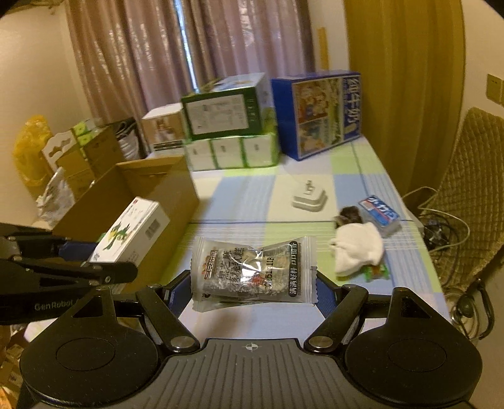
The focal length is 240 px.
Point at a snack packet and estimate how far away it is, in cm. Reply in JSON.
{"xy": [252, 272], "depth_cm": 13.0}
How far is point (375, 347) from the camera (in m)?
0.050
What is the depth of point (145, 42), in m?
1.202
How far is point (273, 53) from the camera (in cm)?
126.6
